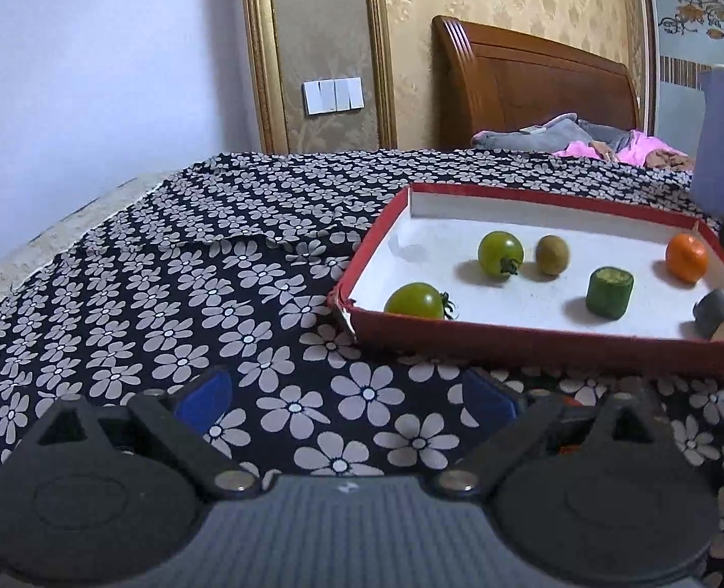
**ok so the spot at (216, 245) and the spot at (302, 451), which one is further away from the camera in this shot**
The spot at (216, 245), by depth.

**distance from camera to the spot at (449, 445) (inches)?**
Around 6.4 inches.

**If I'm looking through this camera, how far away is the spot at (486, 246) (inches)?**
Estimated at 10.4 inches.

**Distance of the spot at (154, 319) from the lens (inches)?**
The camera is 10.1 inches from the spot at (154, 319).

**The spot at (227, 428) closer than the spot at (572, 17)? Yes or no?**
Yes.

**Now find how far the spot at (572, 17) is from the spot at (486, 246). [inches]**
Just about 79.3 inches.

